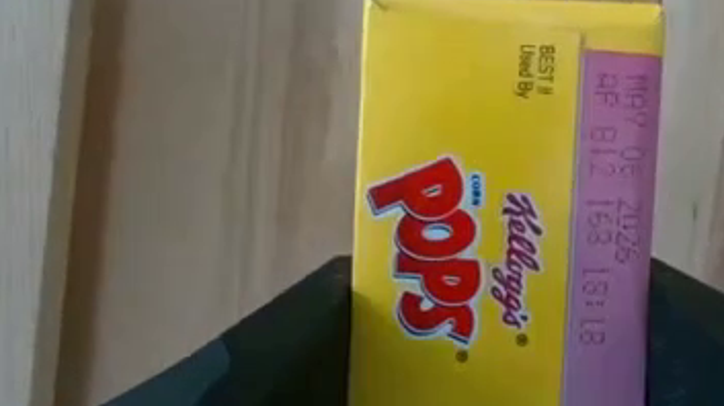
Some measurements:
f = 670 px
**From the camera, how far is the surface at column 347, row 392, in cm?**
9.7 cm.

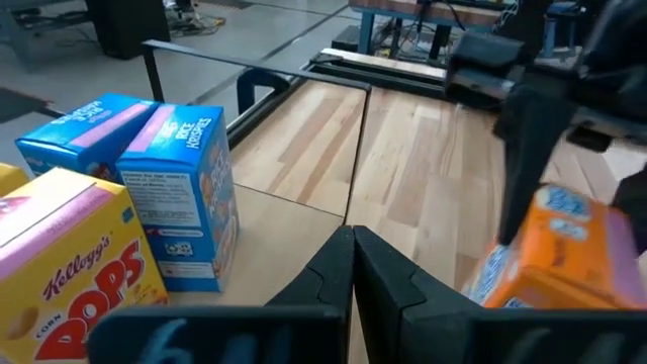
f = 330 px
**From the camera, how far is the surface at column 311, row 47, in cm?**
342.7 cm.

